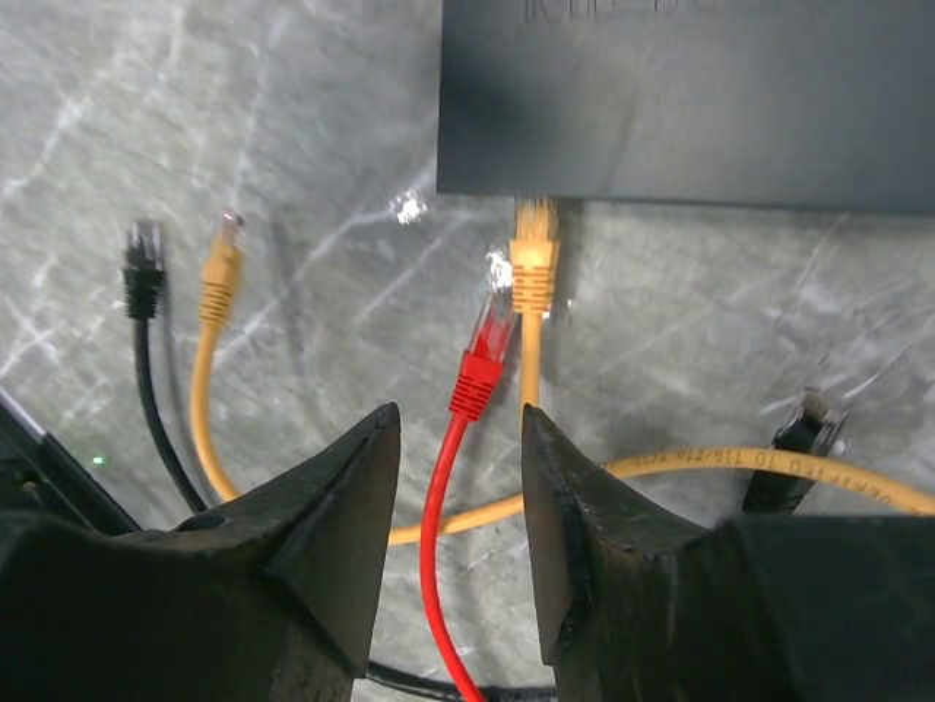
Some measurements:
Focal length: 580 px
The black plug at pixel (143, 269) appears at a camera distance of 25.0 cm.
